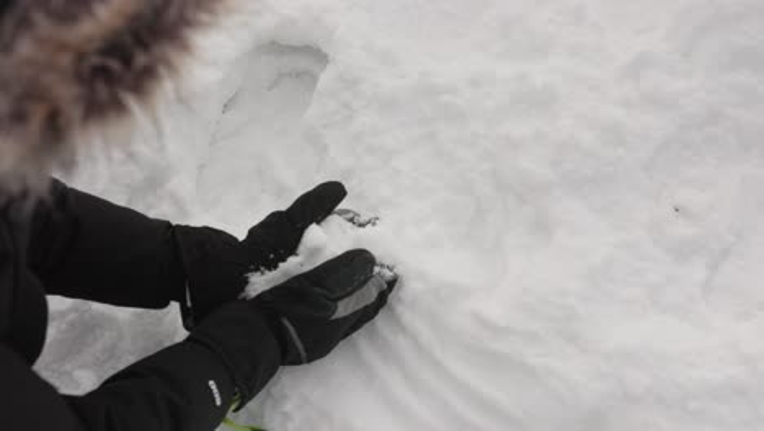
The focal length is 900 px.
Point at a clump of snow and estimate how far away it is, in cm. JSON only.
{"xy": [319, 253], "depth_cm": 125.8}
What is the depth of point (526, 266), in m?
1.209
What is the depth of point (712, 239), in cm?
119.2
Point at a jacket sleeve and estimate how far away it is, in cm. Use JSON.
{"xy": [103, 252], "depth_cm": 111.1}
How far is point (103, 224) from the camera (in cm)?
111.3
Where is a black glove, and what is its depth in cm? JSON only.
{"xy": [296, 319], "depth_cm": 113.9}
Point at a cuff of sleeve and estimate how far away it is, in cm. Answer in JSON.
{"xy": [242, 346], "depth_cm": 109.6}
